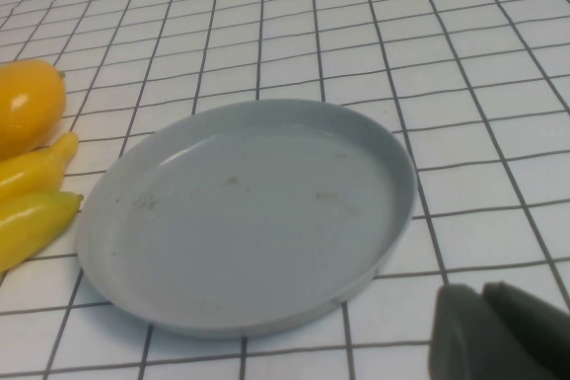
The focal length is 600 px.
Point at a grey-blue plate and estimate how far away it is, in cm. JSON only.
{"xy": [246, 217], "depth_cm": 35.6}
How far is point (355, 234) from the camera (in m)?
0.328
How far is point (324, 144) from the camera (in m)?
0.391
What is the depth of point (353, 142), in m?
0.382
